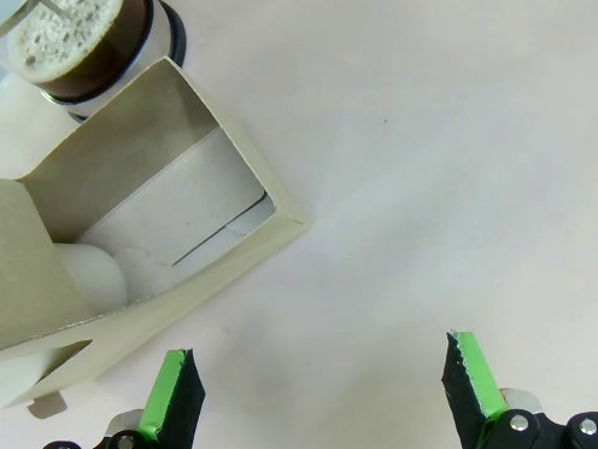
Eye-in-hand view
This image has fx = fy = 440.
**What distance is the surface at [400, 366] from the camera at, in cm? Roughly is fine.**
Approx. 23 cm.

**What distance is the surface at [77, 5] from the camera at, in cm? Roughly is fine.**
Approx. 18 cm.

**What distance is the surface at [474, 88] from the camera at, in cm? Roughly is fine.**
Approx. 24 cm.

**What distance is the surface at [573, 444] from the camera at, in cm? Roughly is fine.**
Approx. 8 cm.

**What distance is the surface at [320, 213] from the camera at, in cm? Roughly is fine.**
Approx. 24 cm.

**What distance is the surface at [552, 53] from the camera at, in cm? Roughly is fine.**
Approx. 23 cm.

